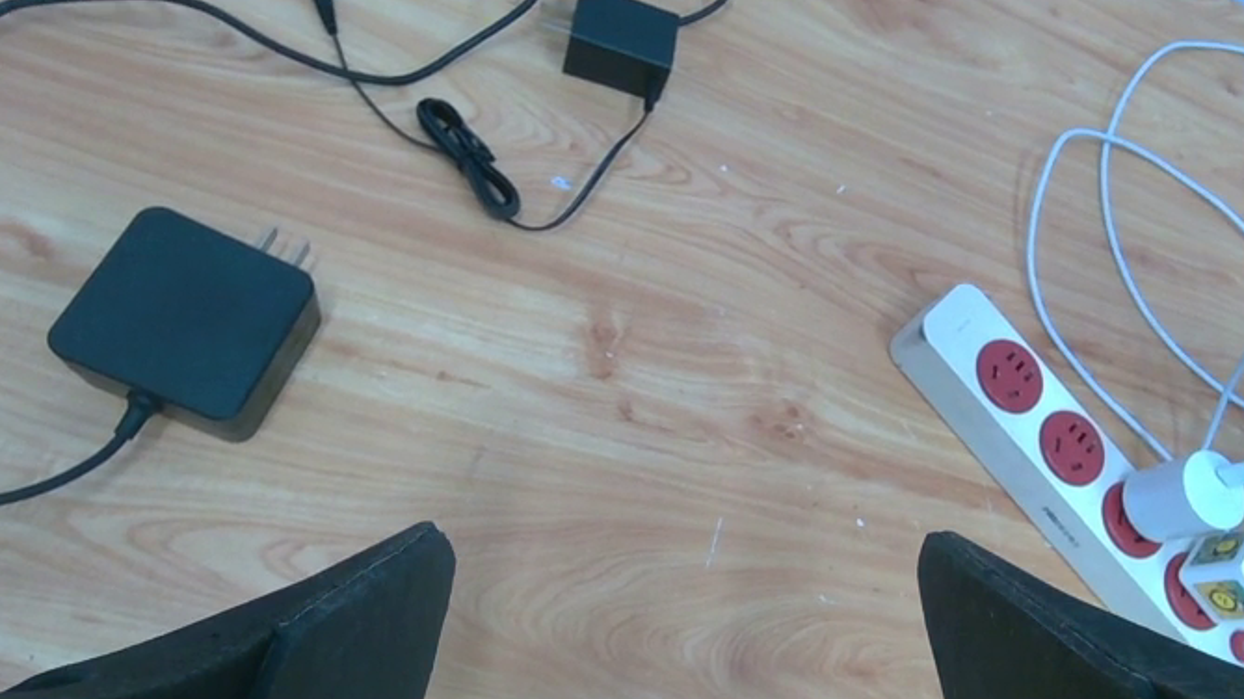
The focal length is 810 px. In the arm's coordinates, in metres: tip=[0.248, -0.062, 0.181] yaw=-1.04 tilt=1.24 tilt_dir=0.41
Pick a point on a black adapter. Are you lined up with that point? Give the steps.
Black adapter: at (186, 326)
Spot straight below the gripper: (547, 634)
Offset right in the image ≈ -0.134 m
Offset up in the image ≈ 0.090 m
Image right, in the arm's axes = (cos(yaw), sin(yaw)) = (cos(-1.04), sin(-1.04)) = (0.506, -0.862)
Image up, in the arm's axes = (-sin(yaw), cos(yaw)) = (0.862, 0.506)
Move = offset right × image right + offset up × image up = -0.134 × (0.506, -0.862) + 0.090 × (0.862, 0.506) = (0.010, 0.161) m
New position = tip + move = (0.248, -0.062) + (0.010, 0.161) = (0.258, 0.099) m
Distance to move = √(0.010² + 0.161²) = 0.161 m
Lined up (within 0.02 m)? 0.161 ≥ 0.02, so no
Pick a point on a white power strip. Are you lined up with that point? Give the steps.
White power strip: at (964, 357)
Spot straight below the gripper: (547, 634)
Offset right in the image ≈ 0.177 m
Offset up in the image ≈ 0.130 m
Image right, in the arm's axes = (cos(yaw), sin(yaw)) = (cos(-1.04), sin(-1.04)) = (0.506, -0.862)
Image up, in the arm's axes = (-sin(yaw), cos(yaw)) = (0.862, 0.506)
Move = offset right × image right + offset up × image up = 0.177 × (0.506, -0.862) + 0.130 × (0.862, 0.506) = (0.202, -0.087) m
New position = tip + move = (0.248, -0.062) + (0.202, -0.087) = (0.450, -0.149) m
Distance to move = √(0.202² + (-0.087)²) = 0.220 m
Lined up (within 0.02 m)? 0.220 ≥ 0.02, so no
